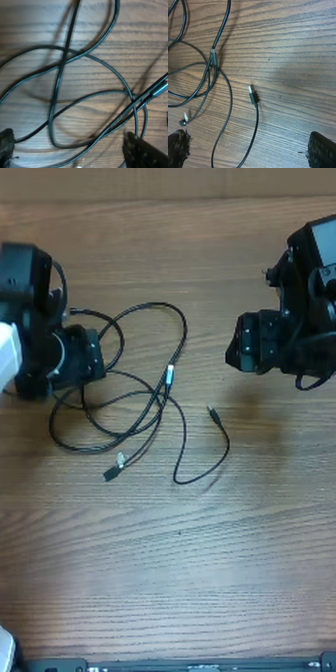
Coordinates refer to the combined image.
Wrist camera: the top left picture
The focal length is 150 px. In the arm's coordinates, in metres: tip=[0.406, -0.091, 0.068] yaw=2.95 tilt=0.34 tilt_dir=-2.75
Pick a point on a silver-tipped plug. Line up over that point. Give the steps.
Silver-tipped plug: at (167, 86)
Where the gripper would land: (49, 96)
Gap right in the image ≈ 0.130 m
Gap up in the image ≈ 0.011 m
Image right, in the arm's axes = (cos(yaw), sin(yaw)) = (cos(2.95), sin(2.95)) = (-0.982, 0.190)
Image up, in the arm's axes = (-sin(yaw), cos(yaw)) = (-0.190, -0.982)
Move = gap right × image right + gap up × image up = 0.130 × (-0.982, 0.190) + 0.011 × (-0.190, -0.982) = (-0.130, 0.014) m
New position = tip + move = (0.406, -0.091) + (-0.130, 0.014) = (0.276, -0.077) m
Distance to move = √((-0.130)² + 0.014²) = 0.131 m
Lined up already (within 0.02 m)? 0.131 ≥ 0.02, so no
